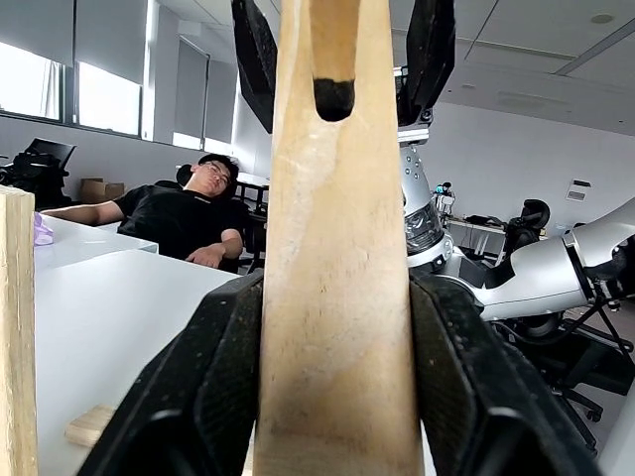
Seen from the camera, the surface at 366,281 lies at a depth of 0.074 m.
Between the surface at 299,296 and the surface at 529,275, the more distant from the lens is the surface at 529,275.
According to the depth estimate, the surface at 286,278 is 0.075 m from the camera.
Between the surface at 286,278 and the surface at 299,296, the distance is 0.006 m.
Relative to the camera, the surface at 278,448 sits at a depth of 0.067 m.
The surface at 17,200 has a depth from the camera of 0.179 m.
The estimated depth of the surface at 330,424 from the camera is 0.067 m.
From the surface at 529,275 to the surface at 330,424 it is 0.310 m.
